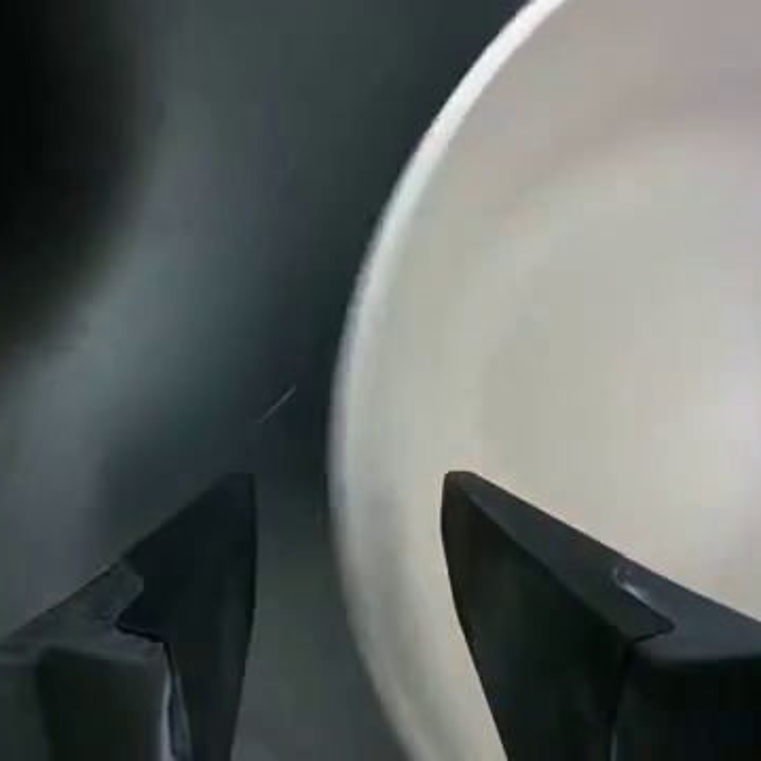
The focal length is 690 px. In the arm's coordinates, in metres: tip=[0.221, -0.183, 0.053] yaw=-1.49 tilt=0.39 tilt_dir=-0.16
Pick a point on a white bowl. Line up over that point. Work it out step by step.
White bowl: pixel (652, 335)
Where the gripper would land: (309, 475)
Offset right in the picture ≈ 0.074 m
Offset up in the picture ≈ 0.030 m
Picture right, in the arm's axes = (cos(yaw), sin(yaw)) = (cos(-1.49), sin(-1.49)) = (0.081, -0.997)
Picture up, in the arm's axes = (-sin(yaw), cos(yaw)) = (0.997, 0.081)
Move = offset right × picture right + offset up × picture up = 0.074 × (0.081, -0.997) + 0.030 × (0.997, 0.081) = (0.036, -0.071) m
Goal = tip + move = (0.221, -0.183) + (0.036, -0.071) = (0.257, -0.254) m
Length of the move = √(0.036² + (-0.071)²) = 0.080 m
Lined up to begin with (within 0.02 m)? 0.080 ≥ 0.02, so no
